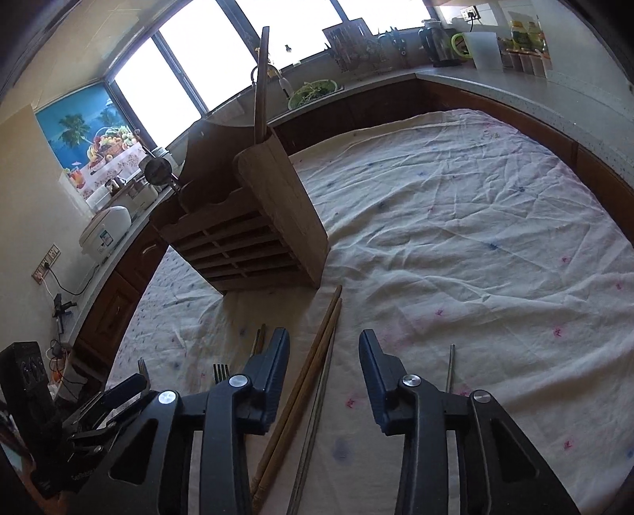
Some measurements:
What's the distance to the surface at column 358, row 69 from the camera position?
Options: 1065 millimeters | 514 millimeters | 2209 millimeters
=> 1065 millimeters
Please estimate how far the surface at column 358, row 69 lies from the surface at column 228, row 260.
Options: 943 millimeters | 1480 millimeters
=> 1480 millimeters
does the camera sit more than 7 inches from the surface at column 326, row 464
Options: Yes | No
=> No
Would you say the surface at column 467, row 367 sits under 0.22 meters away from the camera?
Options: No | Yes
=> Yes
